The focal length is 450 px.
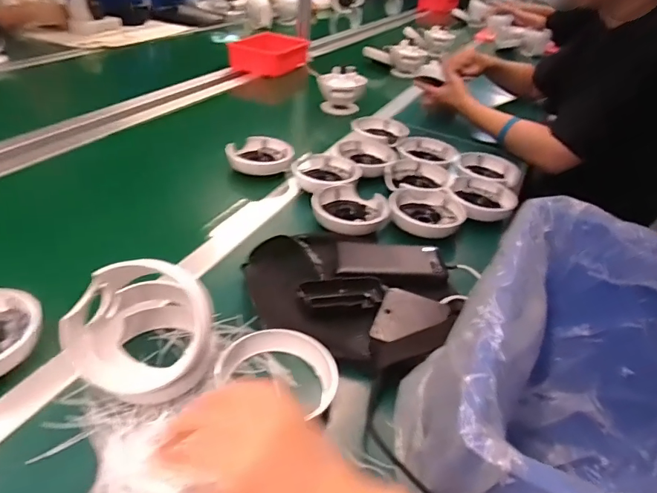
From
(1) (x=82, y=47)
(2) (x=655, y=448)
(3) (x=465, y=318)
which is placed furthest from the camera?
(1) (x=82, y=47)

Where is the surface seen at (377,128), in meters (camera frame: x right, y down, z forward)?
(0.115, -0.275, 1.037)

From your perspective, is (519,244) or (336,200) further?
(336,200)

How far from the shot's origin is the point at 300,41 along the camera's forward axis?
1.48m

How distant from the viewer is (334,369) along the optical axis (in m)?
0.46

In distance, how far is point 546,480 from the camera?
0.29 metres

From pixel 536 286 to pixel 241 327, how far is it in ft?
1.08

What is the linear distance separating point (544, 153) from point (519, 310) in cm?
68.8

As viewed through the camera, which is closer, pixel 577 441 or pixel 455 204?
pixel 577 441

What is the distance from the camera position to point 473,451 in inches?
11.90

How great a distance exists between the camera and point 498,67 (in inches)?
52.49

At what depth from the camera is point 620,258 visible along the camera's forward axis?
0.56 meters

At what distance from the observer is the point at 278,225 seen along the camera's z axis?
74.3 cm

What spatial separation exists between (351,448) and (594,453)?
1.248 ft

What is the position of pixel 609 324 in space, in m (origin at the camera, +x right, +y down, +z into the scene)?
(0.379, 0.105, 0.602)

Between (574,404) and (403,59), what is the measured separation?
47.94 inches

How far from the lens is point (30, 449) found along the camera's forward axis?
1.271ft

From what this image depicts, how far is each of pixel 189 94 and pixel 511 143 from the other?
86.5cm

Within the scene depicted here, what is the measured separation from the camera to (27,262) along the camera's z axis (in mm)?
1076

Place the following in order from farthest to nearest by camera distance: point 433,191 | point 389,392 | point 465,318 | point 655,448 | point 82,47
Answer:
point 82,47 → point 433,191 → point 655,448 → point 389,392 → point 465,318

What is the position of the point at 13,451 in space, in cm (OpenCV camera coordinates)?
(-27.1, 17.6, 38.3)

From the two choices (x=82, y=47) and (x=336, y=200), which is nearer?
(x=336, y=200)

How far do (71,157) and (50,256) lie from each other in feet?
0.85
